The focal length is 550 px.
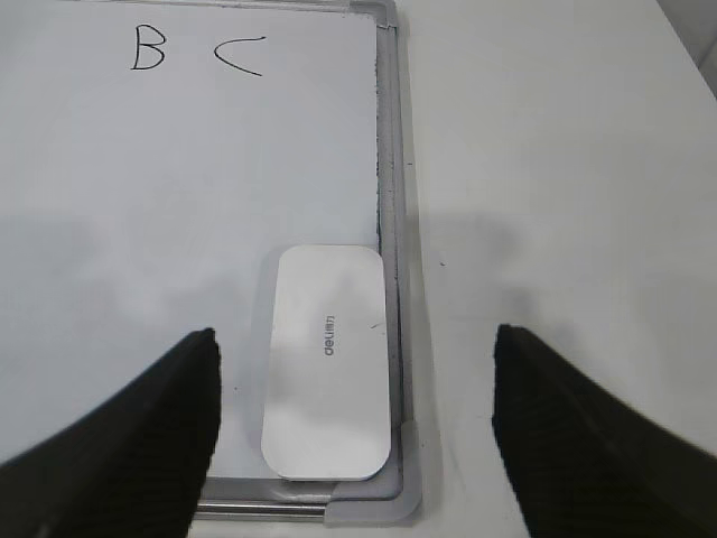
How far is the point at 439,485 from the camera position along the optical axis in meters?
0.282

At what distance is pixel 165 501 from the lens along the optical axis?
0.088 metres

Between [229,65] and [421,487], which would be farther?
[229,65]

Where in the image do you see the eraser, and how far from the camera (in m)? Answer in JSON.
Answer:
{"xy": [327, 361], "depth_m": 0.275}

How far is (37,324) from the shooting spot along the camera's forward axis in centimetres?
31.6

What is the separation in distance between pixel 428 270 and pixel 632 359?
0.130 m

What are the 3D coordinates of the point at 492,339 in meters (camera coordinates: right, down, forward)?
(0.079, 0.055, 0.332)

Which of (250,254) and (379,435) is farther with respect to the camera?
(250,254)

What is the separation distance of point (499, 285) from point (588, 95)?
21.3 centimetres

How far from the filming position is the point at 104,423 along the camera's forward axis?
8.1cm

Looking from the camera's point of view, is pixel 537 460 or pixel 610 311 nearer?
pixel 537 460

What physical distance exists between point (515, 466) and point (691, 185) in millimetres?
379

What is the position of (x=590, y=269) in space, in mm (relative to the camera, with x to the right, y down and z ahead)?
(150, 14, 361)

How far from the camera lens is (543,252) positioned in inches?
14.49

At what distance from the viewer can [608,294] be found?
0.351 m

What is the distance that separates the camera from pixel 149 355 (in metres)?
0.307

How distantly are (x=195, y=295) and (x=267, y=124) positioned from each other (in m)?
0.155

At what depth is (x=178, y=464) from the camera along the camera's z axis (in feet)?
0.309
